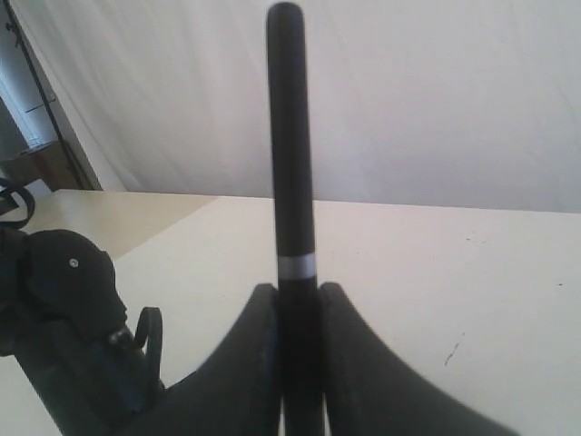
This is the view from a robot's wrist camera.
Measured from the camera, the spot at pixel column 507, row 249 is 0.522 m away.
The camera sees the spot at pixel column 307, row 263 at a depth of 0.102 m.
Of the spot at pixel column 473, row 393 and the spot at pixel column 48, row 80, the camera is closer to the spot at pixel column 473, row 393.
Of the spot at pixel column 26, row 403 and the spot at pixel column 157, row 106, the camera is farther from the spot at pixel column 157, row 106.
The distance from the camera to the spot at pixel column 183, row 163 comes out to 1.436 m.
